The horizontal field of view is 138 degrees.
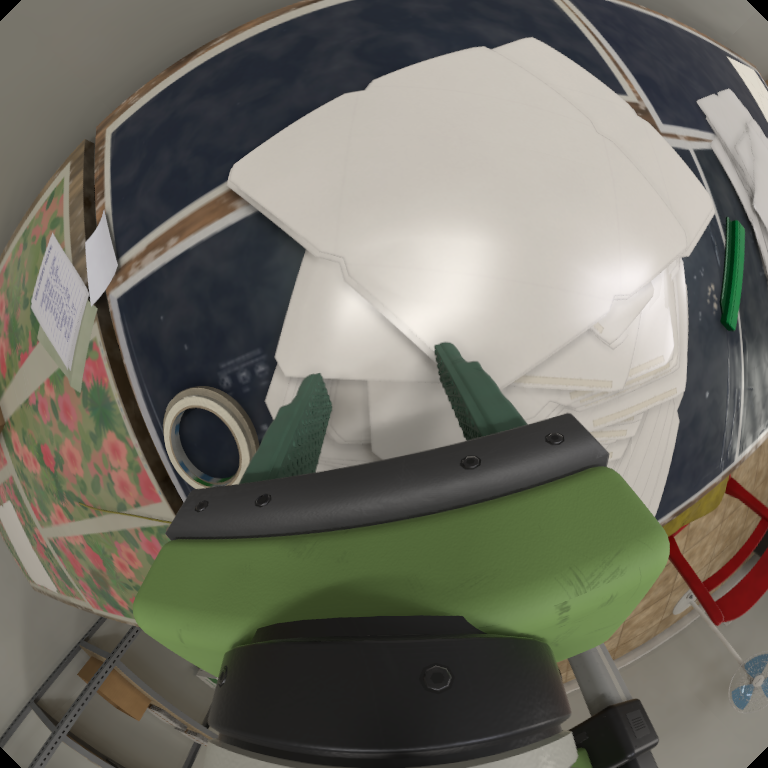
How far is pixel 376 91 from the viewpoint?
18.8 centimetres

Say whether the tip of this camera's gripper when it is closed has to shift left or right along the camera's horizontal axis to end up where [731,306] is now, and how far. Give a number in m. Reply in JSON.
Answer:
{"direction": "right", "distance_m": 0.389}

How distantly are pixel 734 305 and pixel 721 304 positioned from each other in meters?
0.02

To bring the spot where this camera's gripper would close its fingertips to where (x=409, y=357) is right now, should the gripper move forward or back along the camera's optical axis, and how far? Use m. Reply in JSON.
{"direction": "forward", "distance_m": 0.034}

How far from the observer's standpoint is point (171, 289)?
9.22 inches

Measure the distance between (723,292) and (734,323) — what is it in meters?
0.04

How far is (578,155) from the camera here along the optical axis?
0.18 metres

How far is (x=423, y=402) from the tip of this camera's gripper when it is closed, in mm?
51

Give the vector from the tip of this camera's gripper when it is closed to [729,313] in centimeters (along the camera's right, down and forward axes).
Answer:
(38.5, -7.4, 1.0)

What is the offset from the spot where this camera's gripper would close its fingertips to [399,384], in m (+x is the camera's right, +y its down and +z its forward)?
(0.012, 0.004, 0.038)

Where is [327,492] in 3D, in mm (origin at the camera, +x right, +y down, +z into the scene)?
(-13, 25, 70)

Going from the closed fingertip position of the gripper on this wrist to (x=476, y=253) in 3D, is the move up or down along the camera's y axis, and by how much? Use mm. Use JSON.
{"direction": "up", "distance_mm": 87}

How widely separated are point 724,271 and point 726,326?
64mm

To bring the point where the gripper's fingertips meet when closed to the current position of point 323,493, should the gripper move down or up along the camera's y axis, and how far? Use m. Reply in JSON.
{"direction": "down", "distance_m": 0.029}

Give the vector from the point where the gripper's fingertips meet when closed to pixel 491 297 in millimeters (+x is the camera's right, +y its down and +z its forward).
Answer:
(76, -56, 21)

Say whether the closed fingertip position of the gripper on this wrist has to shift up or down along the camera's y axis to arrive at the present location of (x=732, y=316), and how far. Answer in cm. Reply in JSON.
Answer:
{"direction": "up", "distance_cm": 7.1}

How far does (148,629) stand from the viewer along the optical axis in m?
0.04

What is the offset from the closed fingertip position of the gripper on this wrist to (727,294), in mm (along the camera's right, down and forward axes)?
(392, -98, 12)

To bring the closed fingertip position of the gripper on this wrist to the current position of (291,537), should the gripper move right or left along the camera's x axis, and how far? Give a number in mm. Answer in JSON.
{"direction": "left", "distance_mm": 17}

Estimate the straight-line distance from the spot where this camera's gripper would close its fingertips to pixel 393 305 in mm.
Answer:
55
